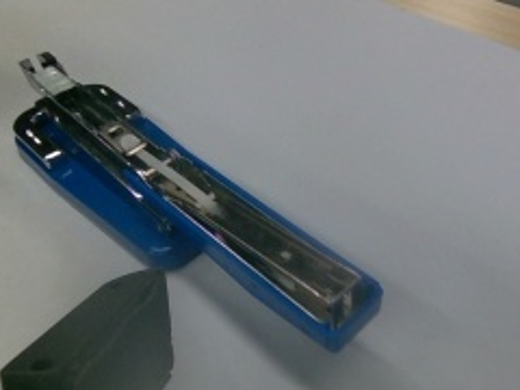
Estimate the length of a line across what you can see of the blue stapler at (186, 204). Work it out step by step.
True size ≈ 4.6 cm
Opposite edges: (145, 261), (211, 170)
Size in the image = √((211 - 145)² + (261 - 170)²) = 112 px
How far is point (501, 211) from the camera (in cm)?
21.0
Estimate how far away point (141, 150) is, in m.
0.195
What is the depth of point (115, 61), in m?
0.299
